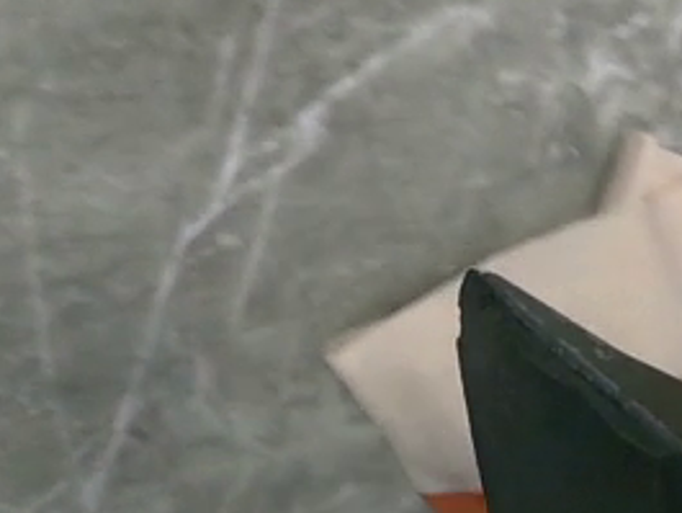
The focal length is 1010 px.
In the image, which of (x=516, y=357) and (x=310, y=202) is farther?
(x=310, y=202)

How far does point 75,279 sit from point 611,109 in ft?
0.785

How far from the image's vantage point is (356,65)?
15.61 inches

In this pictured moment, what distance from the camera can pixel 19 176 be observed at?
1.148 feet

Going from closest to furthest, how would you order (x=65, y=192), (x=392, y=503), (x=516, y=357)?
(x=516, y=357), (x=65, y=192), (x=392, y=503)

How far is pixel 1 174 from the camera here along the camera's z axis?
0.347 meters

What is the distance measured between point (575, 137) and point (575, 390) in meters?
0.350

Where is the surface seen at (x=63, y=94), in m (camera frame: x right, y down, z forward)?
(-0.100, -0.058, 0.353)

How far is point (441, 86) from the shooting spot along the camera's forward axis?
412 mm

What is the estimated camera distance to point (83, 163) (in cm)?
35.9

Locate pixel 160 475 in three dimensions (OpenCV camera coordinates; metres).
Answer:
(-0.068, 0.082, 0.383)

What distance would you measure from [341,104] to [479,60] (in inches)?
2.54

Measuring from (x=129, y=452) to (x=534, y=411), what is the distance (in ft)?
0.932

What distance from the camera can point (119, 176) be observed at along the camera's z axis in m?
0.364

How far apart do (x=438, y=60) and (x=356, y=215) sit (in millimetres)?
72

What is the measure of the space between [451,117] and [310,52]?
67mm

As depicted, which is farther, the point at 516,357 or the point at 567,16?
the point at 567,16

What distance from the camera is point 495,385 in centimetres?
13.6

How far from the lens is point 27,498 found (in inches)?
14.33

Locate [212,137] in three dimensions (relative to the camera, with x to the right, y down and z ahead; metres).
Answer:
(-0.049, -0.045, 0.377)

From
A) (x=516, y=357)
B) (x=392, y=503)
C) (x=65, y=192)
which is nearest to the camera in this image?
(x=516, y=357)

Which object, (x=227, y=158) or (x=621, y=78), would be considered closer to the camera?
(x=227, y=158)

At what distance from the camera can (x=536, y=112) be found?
0.430 metres
